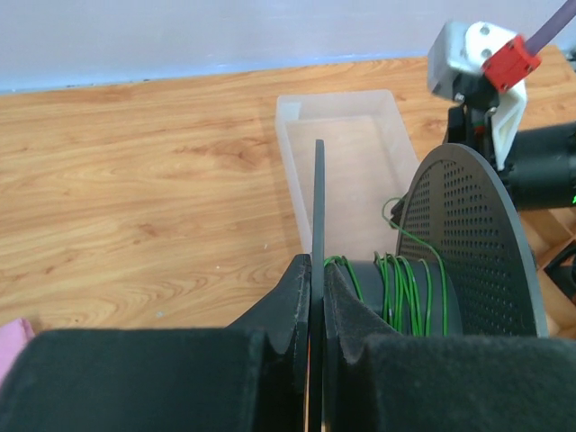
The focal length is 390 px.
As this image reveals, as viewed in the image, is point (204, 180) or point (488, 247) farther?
point (204, 180)

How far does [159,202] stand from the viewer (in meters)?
0.512

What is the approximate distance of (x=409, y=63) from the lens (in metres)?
0.677

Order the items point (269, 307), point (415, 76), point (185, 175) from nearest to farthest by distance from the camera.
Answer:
point (269, 307) → point (185, 175) → point (415, 76)

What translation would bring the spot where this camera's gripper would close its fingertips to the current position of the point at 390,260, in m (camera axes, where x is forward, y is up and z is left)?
(0.035, -0.001, -0.038)

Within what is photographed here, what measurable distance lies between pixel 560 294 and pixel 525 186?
320mm

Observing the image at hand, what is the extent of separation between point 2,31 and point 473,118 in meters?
0.559

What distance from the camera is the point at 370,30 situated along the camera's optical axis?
0.618 m

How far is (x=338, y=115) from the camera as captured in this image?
0.596 m

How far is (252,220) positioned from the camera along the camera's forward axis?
20.23 inches

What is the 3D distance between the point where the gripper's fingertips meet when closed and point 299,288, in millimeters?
40

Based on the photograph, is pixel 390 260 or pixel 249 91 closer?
pixel 390 260

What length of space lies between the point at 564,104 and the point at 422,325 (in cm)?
74.1

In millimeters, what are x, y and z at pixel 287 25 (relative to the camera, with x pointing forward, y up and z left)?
(579, 282, 0)

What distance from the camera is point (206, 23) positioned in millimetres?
549

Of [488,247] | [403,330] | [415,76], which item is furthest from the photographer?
[415,76]

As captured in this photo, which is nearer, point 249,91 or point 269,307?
point 269,307

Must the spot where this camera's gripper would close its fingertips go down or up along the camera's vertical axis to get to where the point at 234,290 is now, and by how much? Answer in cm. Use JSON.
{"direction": "down", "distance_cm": 6.9}

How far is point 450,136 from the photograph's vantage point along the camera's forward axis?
260 mm

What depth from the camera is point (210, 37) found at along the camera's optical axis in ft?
1.863

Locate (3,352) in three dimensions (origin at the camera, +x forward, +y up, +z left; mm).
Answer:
(388, -130, 270)

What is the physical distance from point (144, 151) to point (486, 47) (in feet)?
1.493

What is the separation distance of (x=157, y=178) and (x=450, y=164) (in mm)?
431

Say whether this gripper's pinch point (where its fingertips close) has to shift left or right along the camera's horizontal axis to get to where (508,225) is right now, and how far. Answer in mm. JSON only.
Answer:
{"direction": "right", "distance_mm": 60}

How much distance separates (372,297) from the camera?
0.533 ft

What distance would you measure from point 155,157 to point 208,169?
0.073 metres

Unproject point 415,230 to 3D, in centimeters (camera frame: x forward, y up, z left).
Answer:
(21.3, -0.8, -7.1)
